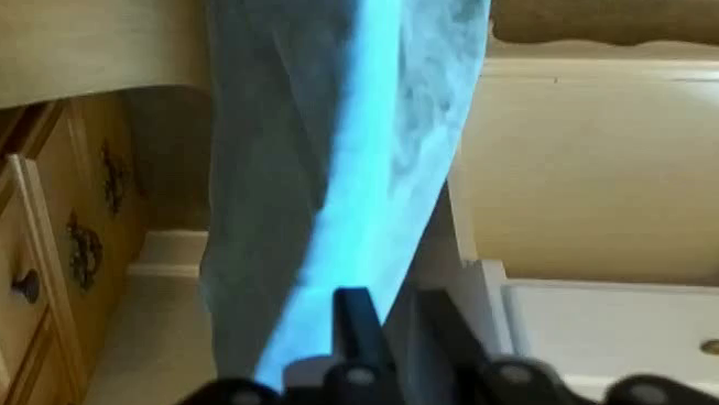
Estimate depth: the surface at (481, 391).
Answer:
About 0.130m from the camera.
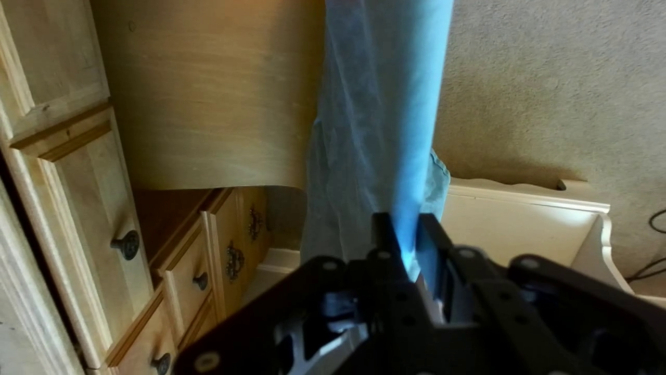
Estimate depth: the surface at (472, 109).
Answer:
About 0.919m from the camera.
